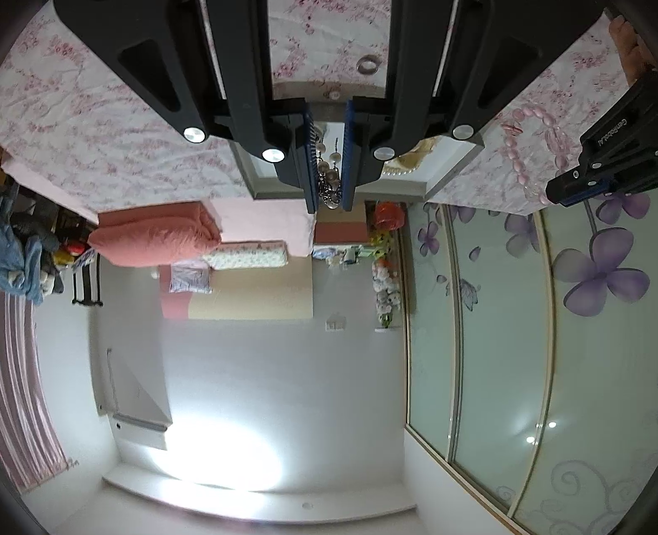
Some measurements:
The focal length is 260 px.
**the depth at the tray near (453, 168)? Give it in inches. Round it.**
14 in

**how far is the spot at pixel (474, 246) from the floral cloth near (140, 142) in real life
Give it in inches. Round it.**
63 in

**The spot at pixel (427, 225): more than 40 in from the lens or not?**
yes

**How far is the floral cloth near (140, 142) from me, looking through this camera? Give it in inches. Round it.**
10 in

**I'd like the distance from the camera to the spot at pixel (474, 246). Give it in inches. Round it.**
55 in

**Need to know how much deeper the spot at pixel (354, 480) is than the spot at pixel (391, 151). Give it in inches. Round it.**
79 in

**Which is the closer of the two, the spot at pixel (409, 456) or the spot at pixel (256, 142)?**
the spot at pixel (256, 142)

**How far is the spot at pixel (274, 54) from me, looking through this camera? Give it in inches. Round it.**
7 in

